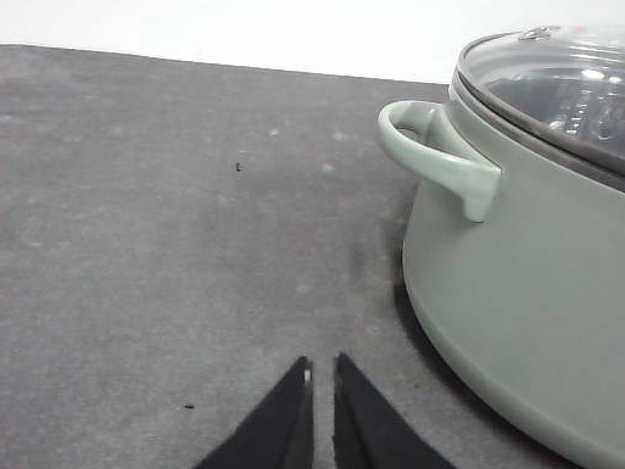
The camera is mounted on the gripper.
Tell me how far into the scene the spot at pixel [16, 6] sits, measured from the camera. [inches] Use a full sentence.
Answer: From the lens, the spot at pixel [16, 6] is about 26.3 in away.
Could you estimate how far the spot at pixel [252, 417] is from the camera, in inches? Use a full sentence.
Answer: In this image, the depth of the spot at pixel [252, 417] is roughly 3.9 in.
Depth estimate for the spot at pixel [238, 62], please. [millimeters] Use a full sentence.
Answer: The estimated depth of the spot at pixel [238, 62] from the camera is 720 mm.
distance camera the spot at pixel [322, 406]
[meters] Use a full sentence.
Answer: Measured from the camera, the spot at pixel [322, 406] is 0.263 m away.
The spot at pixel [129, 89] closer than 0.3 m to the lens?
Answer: nope
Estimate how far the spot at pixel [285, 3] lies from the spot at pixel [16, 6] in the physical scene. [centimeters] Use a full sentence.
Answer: Measured point to point, the spot at pixel [16, 6] and the spot at pixel [285, 3] are 31.7 cm apart.
